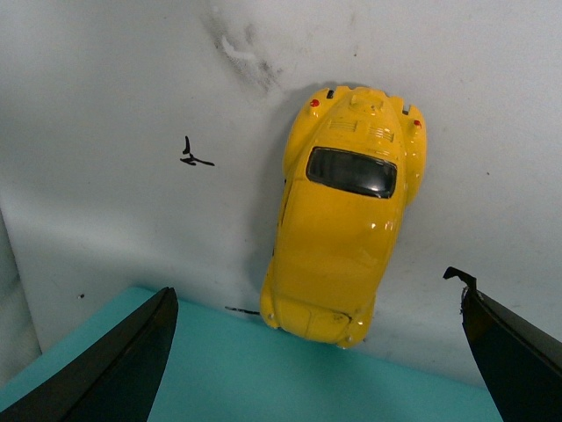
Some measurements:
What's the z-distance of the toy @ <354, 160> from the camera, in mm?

101 millimetres, roughly.

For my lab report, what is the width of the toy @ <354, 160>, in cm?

3.6 centimetres, roughly.

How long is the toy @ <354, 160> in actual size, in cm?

Looks like 9.5 centimetres.

